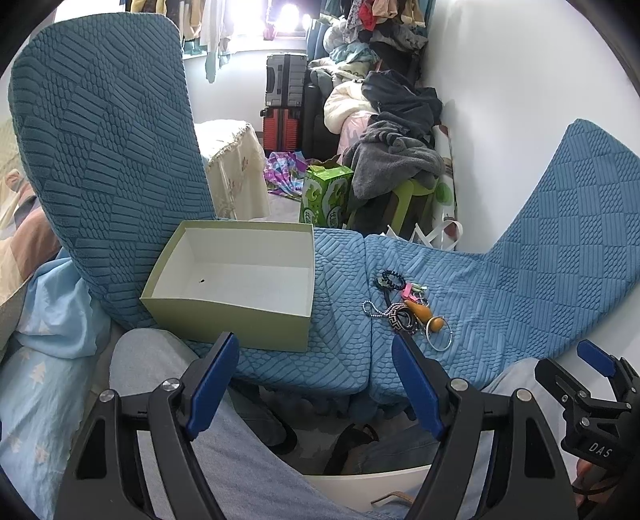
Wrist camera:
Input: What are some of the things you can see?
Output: Box, keys, blue seat cover, suitcases, pile of clothes
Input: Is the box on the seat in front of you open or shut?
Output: The box is open, with no lid on it.
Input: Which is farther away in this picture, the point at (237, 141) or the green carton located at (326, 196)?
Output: the green carton located at (326, 196)
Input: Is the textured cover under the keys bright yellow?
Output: No, the textured cover under the keys is blue.
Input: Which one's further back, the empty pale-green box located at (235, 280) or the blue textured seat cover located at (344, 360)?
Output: the empty pale-green box
